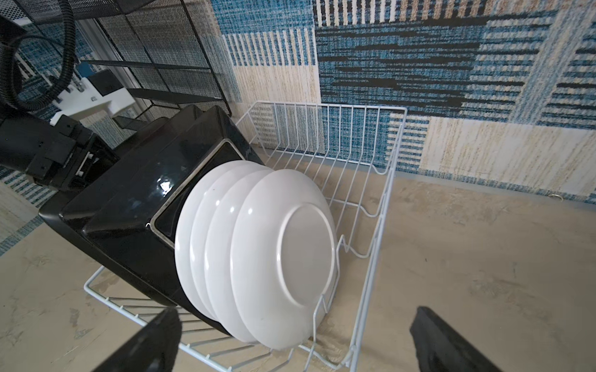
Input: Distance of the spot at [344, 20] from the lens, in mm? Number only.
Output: 396
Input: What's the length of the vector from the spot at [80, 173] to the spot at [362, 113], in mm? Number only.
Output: 450
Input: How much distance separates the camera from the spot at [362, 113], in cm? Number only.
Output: 48.7
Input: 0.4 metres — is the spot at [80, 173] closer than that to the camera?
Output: Yes
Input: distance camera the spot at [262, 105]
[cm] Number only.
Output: 58.5
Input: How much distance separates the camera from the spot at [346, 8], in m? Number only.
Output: 0.385
